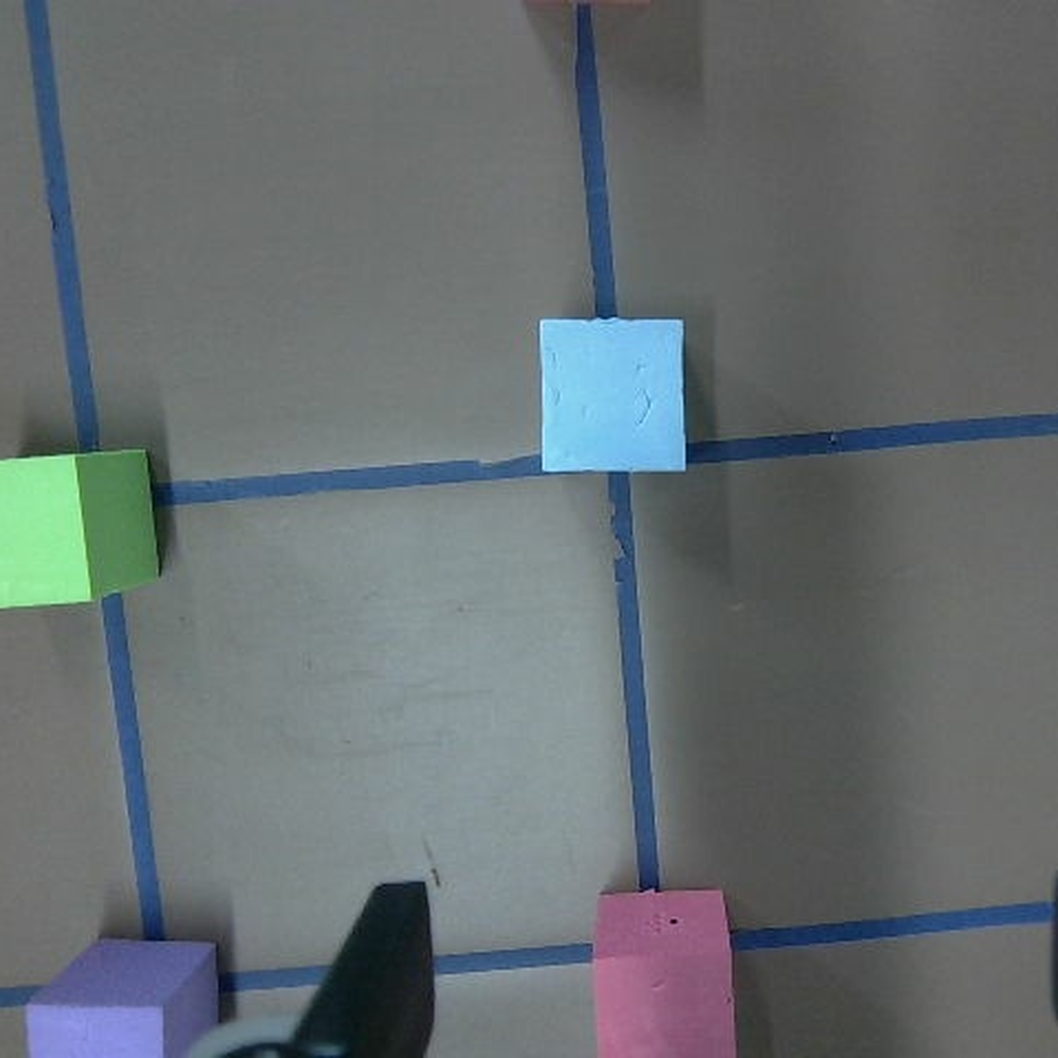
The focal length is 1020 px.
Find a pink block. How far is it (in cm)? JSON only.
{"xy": [664, 970], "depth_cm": 43.8}
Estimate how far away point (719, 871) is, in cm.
49.6
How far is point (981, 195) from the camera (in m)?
0.465
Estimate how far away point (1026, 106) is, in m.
0.461
